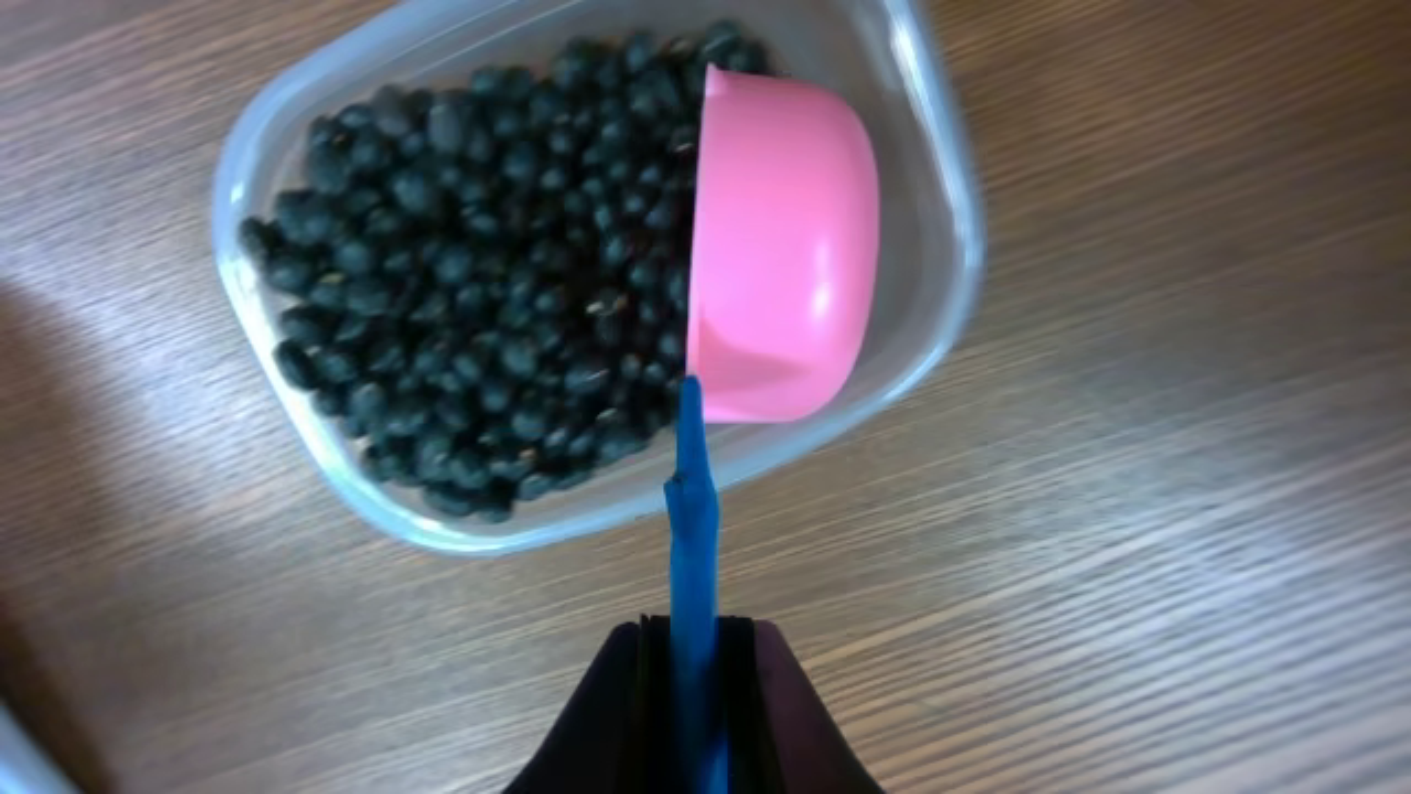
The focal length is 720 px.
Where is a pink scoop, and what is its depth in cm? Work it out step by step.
Location: (785, 179)
Endpoints: (772, 419), (797, 83)
Size in pixels = √((797 - 772)² + (419 - 83)²) = 337 px
Physical size ≈ 6.4 cm
Depth = focal length × physical size / size in pixels = 720 × 6.4 / 337 = 13.7 cm
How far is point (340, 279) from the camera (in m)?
0.15
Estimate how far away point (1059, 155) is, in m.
0.23
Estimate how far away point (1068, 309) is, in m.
0.24
